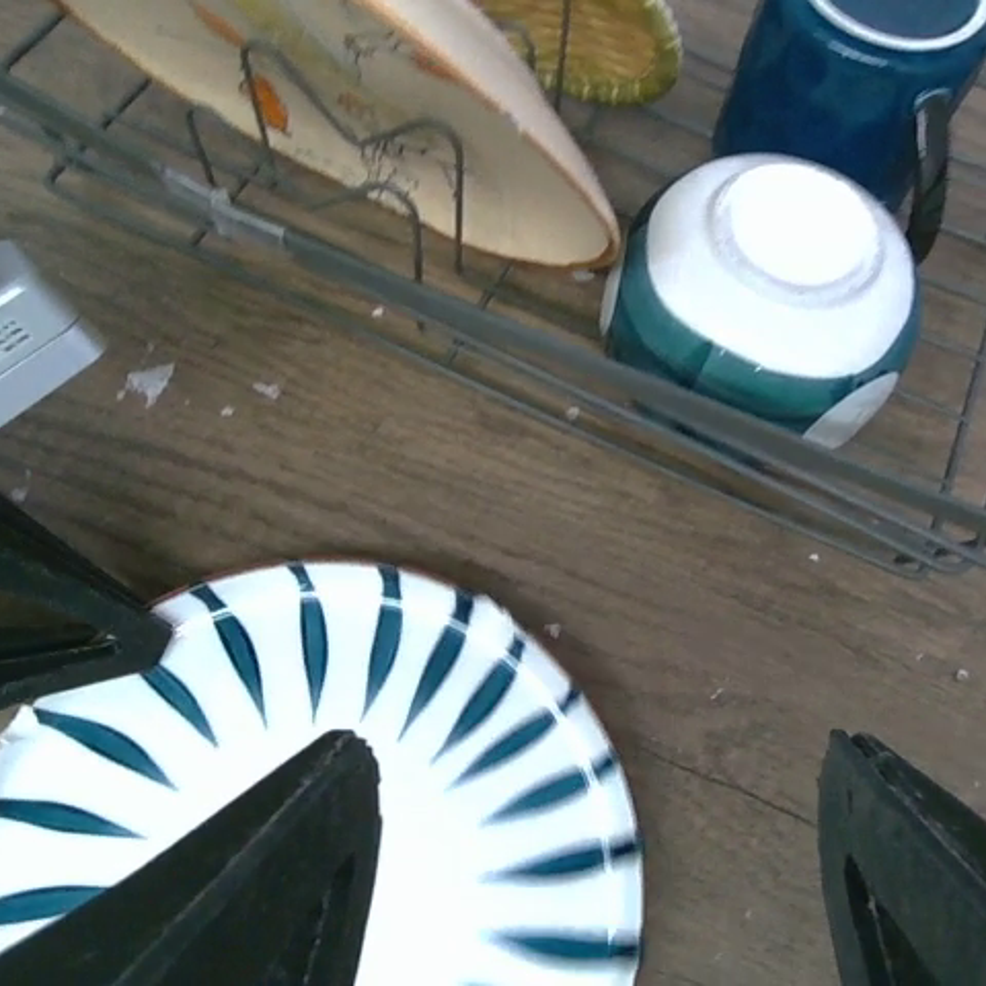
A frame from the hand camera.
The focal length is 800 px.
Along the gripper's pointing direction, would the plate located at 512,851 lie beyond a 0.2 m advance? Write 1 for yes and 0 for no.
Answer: 0
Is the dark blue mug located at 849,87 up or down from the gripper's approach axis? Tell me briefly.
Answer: You'd move up.
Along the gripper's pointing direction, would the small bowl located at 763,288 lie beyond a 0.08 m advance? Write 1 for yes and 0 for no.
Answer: 1
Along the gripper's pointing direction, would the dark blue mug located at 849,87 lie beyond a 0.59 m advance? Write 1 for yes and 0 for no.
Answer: 0
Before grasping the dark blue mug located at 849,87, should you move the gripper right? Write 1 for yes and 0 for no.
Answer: 1
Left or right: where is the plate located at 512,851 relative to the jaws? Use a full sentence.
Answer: Relative to my fingers, the plate located at 512,851 is on my left.
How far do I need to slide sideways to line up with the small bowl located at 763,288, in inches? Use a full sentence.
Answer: Relative to the jaws, the side-to-side position of the small bowl located at 763,288 is 2.0 in to the right.
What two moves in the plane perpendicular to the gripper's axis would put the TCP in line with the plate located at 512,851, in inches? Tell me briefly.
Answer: Shift 1.1 in to the left and 5.4 in down.
